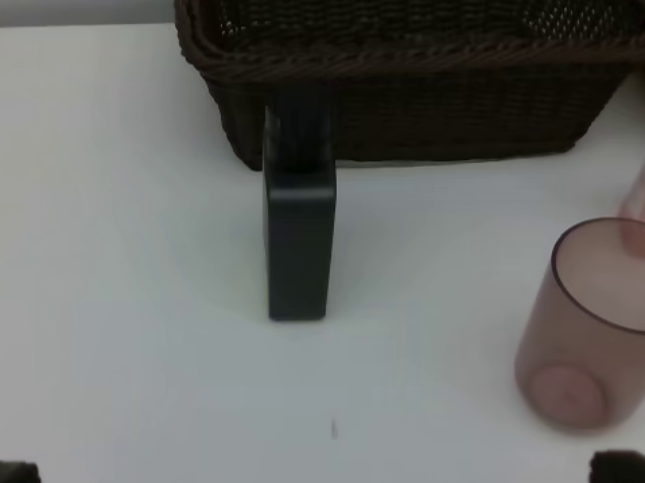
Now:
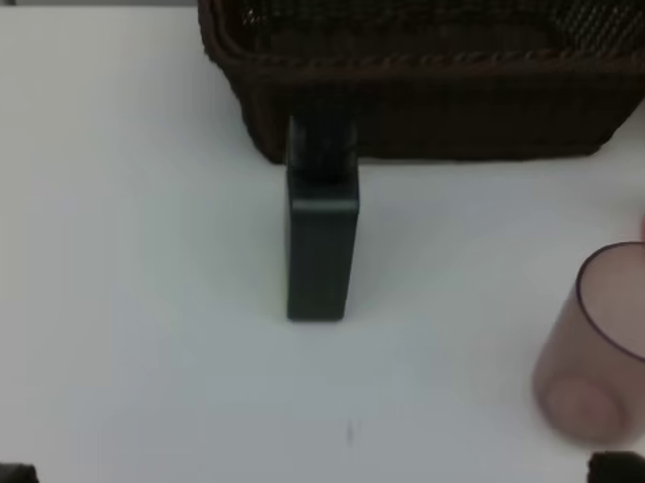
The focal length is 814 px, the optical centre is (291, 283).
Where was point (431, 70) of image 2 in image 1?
[404, 65]
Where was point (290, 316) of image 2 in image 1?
[272, 316]
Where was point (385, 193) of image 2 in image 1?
[363, 195]
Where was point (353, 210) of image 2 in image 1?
[331, 198]
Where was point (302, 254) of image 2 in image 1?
[281, 247]
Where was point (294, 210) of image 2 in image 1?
[271, 201]
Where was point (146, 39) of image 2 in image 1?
[126, 53]
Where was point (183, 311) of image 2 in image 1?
[166, 312]
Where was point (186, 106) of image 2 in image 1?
[166, 116]
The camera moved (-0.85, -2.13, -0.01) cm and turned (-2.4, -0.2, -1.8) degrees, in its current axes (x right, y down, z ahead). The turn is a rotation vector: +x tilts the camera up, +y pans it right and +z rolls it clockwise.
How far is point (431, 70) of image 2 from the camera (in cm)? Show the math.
Match in image 1: (404, 65)
Lens distortion: small
Corrected for the turn = (404, 65) rotated by (2.4, 0.2, 1.8) degrees = (416, 32)
Parallax in y = 32 − 70 = -38 px
Pixels from centre = 32 − 283 = -251 px
Depth = (focal length × move down − pixels from centre × move ahead) ÷ parallax = (814 × (-2.13) − (-251) × (-0.01)) ÷ (-38) = (-1733.82 − 2.51) ÷ (-38) = -1736.33 ÷ (-38) = 45.7 cm
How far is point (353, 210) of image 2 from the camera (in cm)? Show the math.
Match in image 1: (331, 198)
Lens distortion: small
Corrected for the turn = (331, 198) rotated by (2.4, 0.2, 1.8) degrees = (337, 165)
Parallax in y = 165 − 210 = -45 px
Pixels from centre = 165 − 283 = -118 px
Depth = (focal length × move down − pixels from centre × move ahead) ÷ parallax = (814 × (-2.13) − (-118) × (-0.01)) ÷ (-45) = (-1733.82 − 1.18) ÷ (-45) = -1735 ÷ (-45) = 38.6 cm
